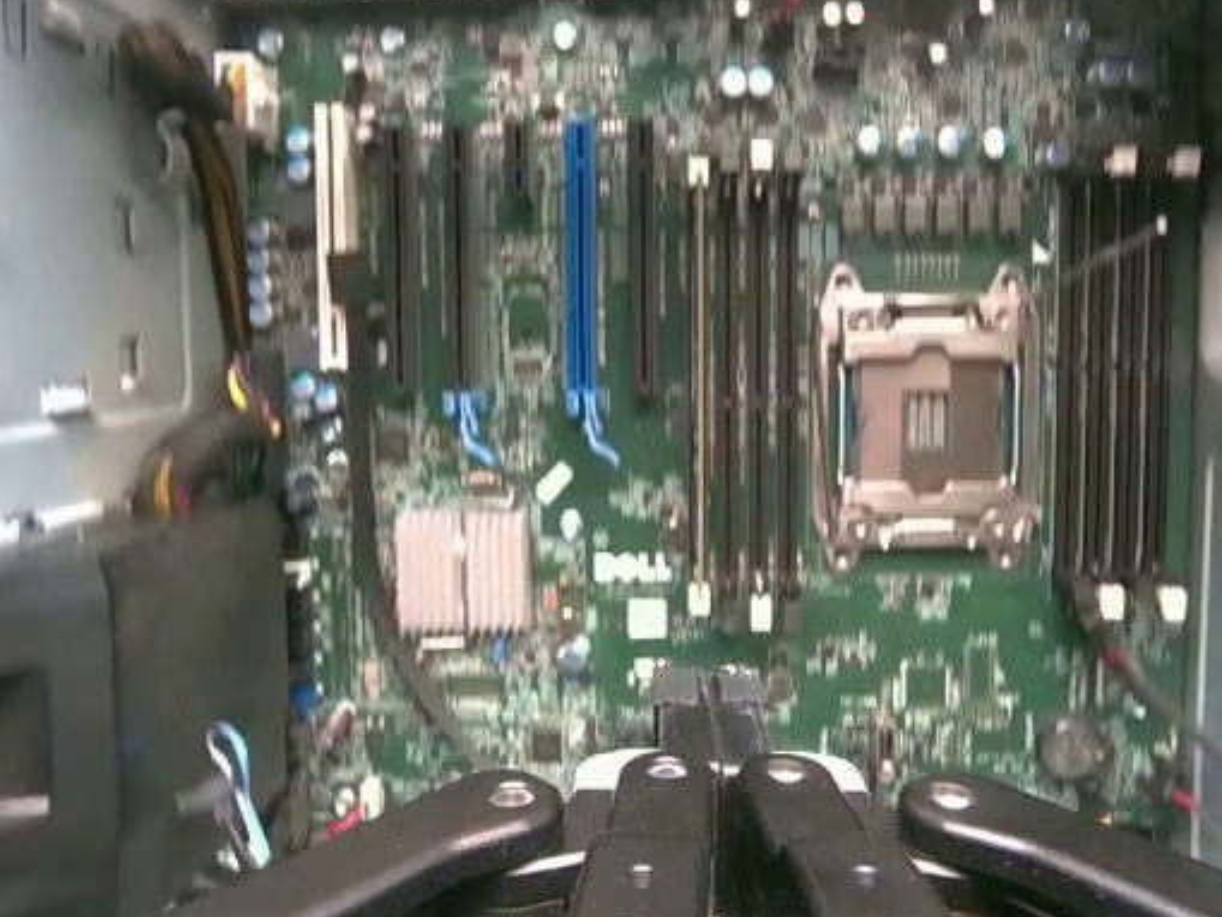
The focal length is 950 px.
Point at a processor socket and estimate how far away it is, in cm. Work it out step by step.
Pixel: (927, 375)
Endpoints: (926, 294), (926, 546)
Span in pixels = 546 - 294 = 252 px
Physical span ~ 8.5 cm
Distance from the camera = focal length * physical span / span in pixels = 950 * 8.5 / 252 = 32.0 cm
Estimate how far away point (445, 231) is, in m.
0.318
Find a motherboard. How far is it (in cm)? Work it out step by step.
Pixel: (735, 322)
Endpoints: (288, 373), (1189, 375)
Span in pixels = sqrt((1189 - 288)**2 + (375 - 373)**2) = 901 px
Physical span ~ 30.6 cm
Distance from the camera = focal length * physical span / span in pixels = 950 * 30.6 / 901 = 32.3 cm
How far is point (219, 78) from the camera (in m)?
0.296
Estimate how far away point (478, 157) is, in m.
0.320
